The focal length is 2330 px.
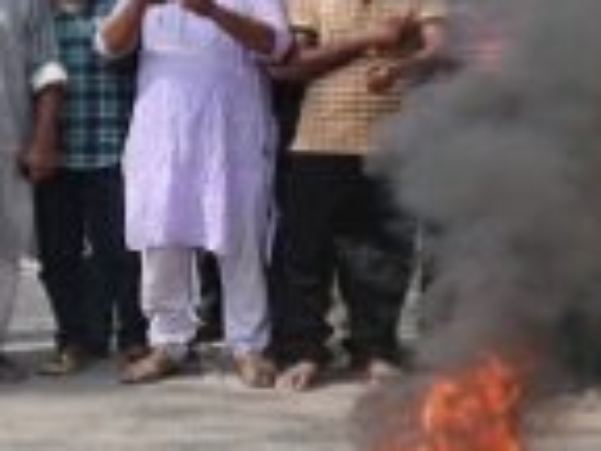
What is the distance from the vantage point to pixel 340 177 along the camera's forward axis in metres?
8.33

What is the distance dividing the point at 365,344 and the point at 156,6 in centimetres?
147

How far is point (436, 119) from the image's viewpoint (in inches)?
243

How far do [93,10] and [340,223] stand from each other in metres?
1.26

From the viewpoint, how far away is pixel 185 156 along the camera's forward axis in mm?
8263

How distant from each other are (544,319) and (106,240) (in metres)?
3.13

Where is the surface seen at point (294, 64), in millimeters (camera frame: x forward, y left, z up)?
(8220, 23, 568)

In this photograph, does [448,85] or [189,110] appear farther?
[189,110]

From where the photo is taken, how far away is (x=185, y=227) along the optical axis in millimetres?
8311

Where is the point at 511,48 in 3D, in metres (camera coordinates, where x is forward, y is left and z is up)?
(6.05, -0.55, 0.46)

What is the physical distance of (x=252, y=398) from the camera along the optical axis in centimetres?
812

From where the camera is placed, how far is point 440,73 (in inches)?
274

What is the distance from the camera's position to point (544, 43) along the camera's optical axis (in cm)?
595

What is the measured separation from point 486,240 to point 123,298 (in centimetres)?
316

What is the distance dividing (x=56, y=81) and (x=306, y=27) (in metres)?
0.92

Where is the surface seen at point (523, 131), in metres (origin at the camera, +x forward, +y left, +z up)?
(5.94, -0.57, 0.24)

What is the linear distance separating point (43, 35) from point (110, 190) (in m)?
0.64

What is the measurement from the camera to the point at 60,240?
342 inches

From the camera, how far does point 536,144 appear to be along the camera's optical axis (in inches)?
233

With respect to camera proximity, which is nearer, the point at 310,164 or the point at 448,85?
the point at 448,85
